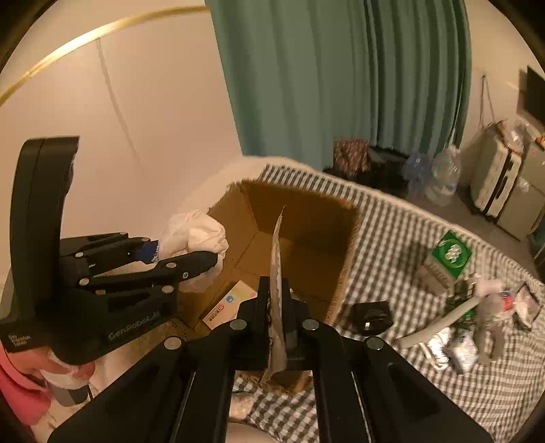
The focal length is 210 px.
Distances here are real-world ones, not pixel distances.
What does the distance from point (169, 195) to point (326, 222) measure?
1.395 feet

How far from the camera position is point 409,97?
1.259 meters

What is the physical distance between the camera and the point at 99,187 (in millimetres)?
355

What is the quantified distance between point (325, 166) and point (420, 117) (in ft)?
3.513

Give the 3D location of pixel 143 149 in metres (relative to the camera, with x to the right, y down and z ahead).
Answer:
(-0.313, -0.191, 0.414)

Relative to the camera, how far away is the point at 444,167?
1020 millimetres

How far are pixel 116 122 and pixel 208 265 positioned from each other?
43.9 centimetres

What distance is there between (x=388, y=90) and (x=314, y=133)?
1081 millimetres

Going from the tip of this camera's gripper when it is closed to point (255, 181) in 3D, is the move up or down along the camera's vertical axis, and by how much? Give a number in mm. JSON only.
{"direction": "up", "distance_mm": 116}

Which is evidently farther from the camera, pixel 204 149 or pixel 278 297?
pixel 204 149

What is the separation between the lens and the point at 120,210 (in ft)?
1.381

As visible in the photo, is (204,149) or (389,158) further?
(389,158)

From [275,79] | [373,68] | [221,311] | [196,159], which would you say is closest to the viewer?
[221,311]

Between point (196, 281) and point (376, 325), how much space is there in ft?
0.913

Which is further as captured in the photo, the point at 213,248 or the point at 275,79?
the point at 275,79

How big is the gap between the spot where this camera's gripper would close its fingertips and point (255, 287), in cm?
26.0

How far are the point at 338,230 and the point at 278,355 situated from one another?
28.8 cm

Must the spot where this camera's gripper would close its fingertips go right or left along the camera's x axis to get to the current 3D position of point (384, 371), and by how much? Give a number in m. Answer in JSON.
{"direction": "right", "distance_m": 0.036}

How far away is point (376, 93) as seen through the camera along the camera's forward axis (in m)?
1.392

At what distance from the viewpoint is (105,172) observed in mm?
356

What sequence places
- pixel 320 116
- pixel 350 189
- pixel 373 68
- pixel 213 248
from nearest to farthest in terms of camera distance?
pixel 213 248 < pixel 350 189 < pixel 320 116 < pixel 373 68

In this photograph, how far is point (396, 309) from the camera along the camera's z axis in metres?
0.300

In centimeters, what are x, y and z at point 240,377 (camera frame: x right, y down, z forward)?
(-5.0, 23.6, 26.8)

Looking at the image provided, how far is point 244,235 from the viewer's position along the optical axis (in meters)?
0.424

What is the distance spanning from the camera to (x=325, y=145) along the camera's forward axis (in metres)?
1.236

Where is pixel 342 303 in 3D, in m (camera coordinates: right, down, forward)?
(0.120, 0.129, 0.331)

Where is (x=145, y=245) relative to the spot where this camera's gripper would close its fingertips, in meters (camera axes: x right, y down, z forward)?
(-0.105, -0.022, 0.020)
